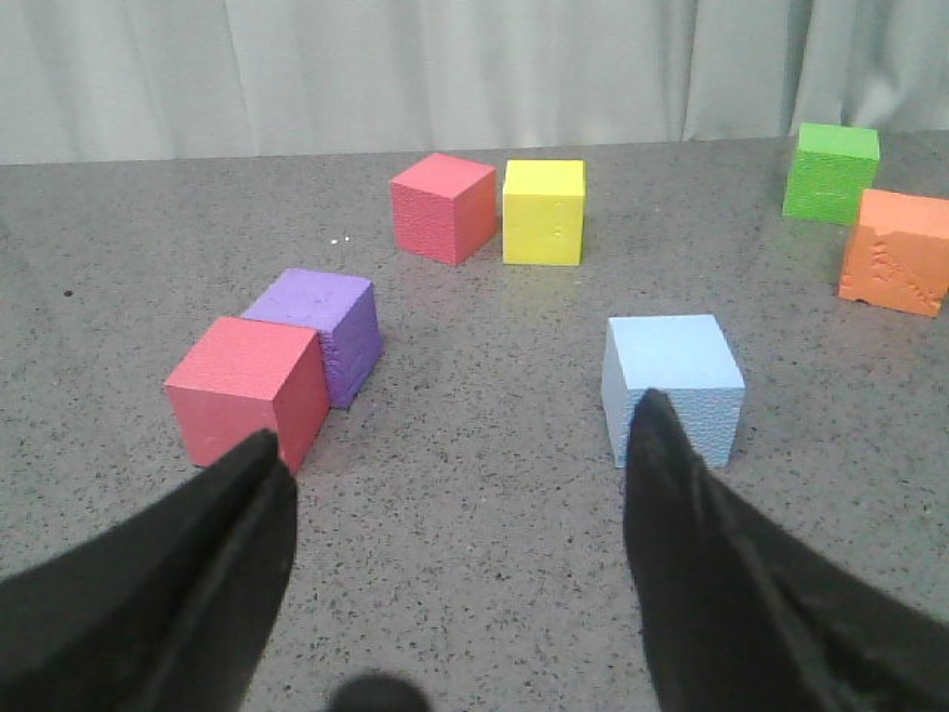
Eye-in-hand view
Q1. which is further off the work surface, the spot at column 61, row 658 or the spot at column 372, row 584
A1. The one that's higher is the spot at column 61, row 658.

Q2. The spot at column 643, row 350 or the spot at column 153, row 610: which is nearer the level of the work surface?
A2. The one that's lower is the spot at column 643, row 350.

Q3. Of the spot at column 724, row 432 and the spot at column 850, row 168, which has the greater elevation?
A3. Of the spot at column 724, row 432 and the spot at column 850, row 168, the spot at column 850, row 168 is higher.

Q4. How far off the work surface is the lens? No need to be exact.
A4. The camera is 304 mm above the work surface.

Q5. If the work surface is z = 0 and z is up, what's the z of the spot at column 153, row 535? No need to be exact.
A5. Relative to the work surface, the height of the spot at column 153, row 535 is 240 mm.

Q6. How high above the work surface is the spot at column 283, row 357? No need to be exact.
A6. Measured up from the work surface, the spot at column 283, row 357 is at 61 mm.

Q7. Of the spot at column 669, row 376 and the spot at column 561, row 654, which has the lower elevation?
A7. Of the spot at column 669, row 376 and the spot at column 561, row 654, the spot at column 561, row 654 is lower.

